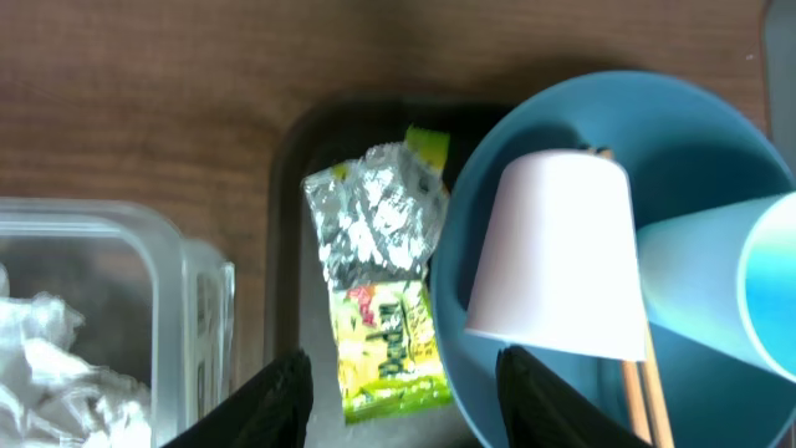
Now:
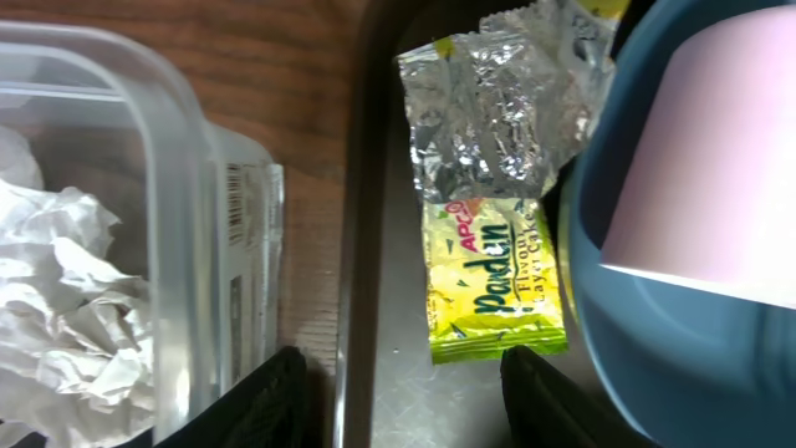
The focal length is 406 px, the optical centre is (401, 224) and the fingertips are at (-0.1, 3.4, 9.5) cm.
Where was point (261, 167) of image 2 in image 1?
[217, 271]
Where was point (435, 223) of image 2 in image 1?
[341, 306]
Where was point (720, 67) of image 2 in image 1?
[523, 189]
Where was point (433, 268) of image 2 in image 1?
[341, 342]
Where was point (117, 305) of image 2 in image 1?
[87, 393]
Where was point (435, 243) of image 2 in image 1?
[342, 322]
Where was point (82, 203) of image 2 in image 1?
[52, 306]
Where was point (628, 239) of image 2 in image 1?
[481, 311]
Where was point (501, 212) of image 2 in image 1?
[394, 292]
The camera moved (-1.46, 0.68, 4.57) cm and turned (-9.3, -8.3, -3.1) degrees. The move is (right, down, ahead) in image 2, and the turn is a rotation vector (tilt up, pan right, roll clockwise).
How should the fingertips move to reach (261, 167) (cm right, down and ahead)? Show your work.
Same point in image 1: (217, 271)
Lens distortion: small
With the camera's turn undone = (217, 271) rotated by (9.3, 8.3, 3.1) degrees = (284, 196)
Disparity in y = 196 − 167 = 29 px
Pixels from centre = 196 − 224 = -28 px
Depth = (focal length × move down − pixels from centre × move ahead) ÷ disparity = (406 × 0.68 − (-28) × 4.57) ÷ 29 = (276.08 − (-127.96)) ÷ 29 = 404.04 ÷ 29 = 13.9 cm
Right of the camera = (x − centre x) × depth ÷ focal length = (261 − 401) × 13.9 ÷ 406 = -4.8 cm
Down from the camera = (y − centre y) × depth ÷ focal length = (167 − 224) × 13.9 ÷ 406 = -2.0 cm
Offset = (right, down, depth) − fingertips = (-4.8, -2.0, 13.9) − (-0.1, 3.4, 9.5) = (-4.7, -5.4, 4.4) cm
Is that point where the fingertips would close? no
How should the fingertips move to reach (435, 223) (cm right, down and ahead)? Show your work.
Same point in image 1: (341, 306)
Lens distortion: small
With the camera's turn undone = (341, 306) rotated by (9.3, 8.3, 3.1) degrees = (398, 237)
Disparity in x = 398 − 435 = -37 px
Pixels from centre = 398 − 401 = -3 px
Depth = (focal length × move right − pixels from centre × move ahead) ÷ disparity = (406 × (-1.46) − (-3) × 4.57) ÷ (-37) = (-592.76 − (-13.71)) ÷ (-37) = -579.05 ÷ (-37) = 15.6 cm
Right of the camera = (x − centre x) × depth ÷ focal length = (435 − 401) × 15.6 ÷ 406 = 1.3 cm
Down from the camera = (y − centre y) × depth ÷ focal length = (223 − 224) × 15.6 ÷ 406 = 0.0 cm
Offset = (right, down, depth) − fingertips = (1.3, 0.0, 15.6) − (-0.1, 3.4, 9.5) = (1.4, -3.4, 6.1) cm
Is that point where the fingertips would close? no
